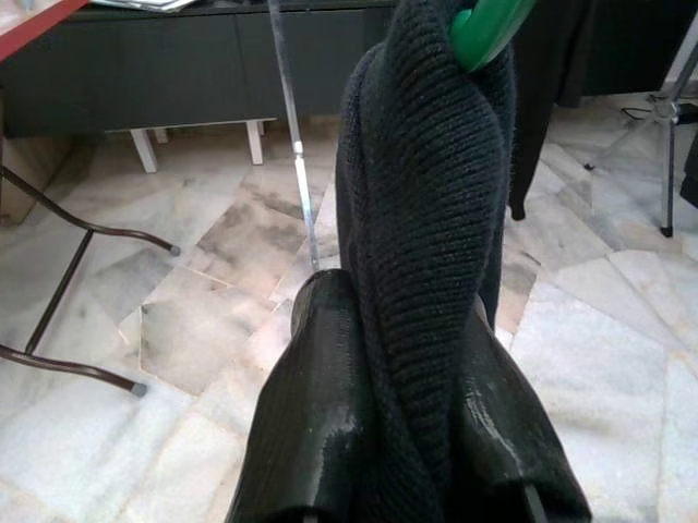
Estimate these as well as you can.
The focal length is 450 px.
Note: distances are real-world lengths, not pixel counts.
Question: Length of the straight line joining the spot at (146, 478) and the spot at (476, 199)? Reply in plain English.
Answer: ~0.944 meters

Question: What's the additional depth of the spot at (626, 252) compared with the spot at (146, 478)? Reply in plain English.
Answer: by 0.459 meters

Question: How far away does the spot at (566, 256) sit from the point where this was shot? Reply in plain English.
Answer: 1.250 meters.

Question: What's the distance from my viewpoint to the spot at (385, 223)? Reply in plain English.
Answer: That's 0.064 meters.

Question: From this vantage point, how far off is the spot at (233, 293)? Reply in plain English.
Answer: About 1.148 meters.

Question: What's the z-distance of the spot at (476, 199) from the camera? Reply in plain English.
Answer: 0.060 meters or so.

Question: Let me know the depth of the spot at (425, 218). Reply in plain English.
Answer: The camera is 0.060 meters from the spot at (425, 218).

